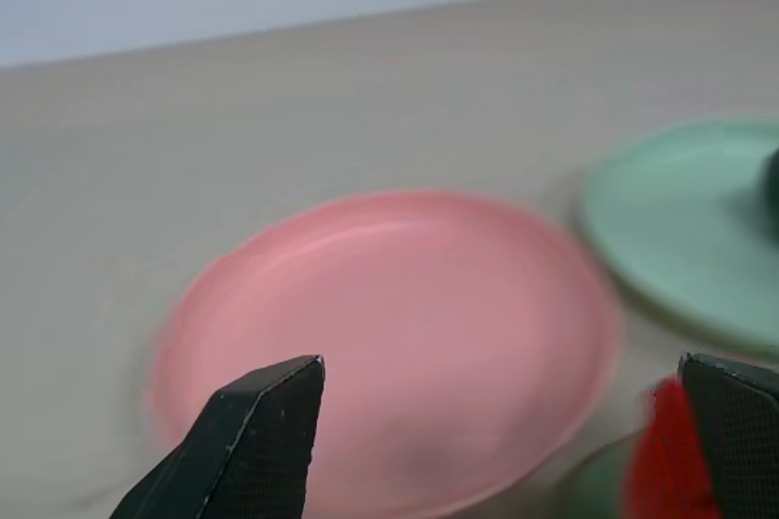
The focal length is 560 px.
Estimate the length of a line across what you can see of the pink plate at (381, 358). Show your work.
True size ≈ 18.6 cm
Edges: (157, 358), (615, 358)
Size in pixels = 615 − 157 = 458 px
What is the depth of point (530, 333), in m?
0.249
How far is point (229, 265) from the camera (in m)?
0.276
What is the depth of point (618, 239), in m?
0.295
